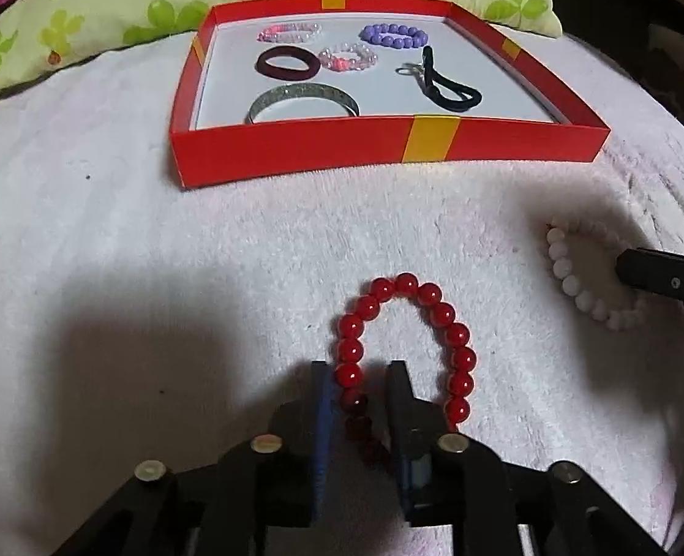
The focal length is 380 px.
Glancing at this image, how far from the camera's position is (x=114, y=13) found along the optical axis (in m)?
0.27

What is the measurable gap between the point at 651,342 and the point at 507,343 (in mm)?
88

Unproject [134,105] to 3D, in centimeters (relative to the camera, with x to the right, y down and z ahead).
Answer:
(-15.3, -12.5, 22.4)

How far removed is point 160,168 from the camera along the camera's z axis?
0.606 feet

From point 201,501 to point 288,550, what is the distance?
5.3 centimetres

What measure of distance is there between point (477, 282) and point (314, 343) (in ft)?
0.24

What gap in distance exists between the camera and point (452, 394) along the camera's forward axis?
0.12 metres

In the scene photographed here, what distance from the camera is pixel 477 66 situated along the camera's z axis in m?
0.28

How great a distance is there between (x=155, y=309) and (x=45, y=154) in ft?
0.58

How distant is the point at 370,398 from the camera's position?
0.404 feet

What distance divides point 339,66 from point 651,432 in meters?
0.29

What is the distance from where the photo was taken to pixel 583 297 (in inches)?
5.78

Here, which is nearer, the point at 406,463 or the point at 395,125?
the point at 406,463

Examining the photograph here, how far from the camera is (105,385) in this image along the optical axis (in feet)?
0.39

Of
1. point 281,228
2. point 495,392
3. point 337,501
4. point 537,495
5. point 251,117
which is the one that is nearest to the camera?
point 537,495

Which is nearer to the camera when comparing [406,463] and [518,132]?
[406,463]

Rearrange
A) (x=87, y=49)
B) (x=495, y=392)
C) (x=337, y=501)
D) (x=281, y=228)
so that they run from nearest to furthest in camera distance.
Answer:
(x=337, y=501)
(x=495, y=392)
(x=281, y=228)
(x=87, y=49)

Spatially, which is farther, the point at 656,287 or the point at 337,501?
the point at 656,287

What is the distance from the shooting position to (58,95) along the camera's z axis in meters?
0.25

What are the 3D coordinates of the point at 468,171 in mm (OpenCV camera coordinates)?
(68, -58, 190)

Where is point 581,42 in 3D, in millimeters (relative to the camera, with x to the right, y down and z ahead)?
(427, -425, 474)

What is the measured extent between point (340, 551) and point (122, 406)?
9.0 cm

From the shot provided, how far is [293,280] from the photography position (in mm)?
148
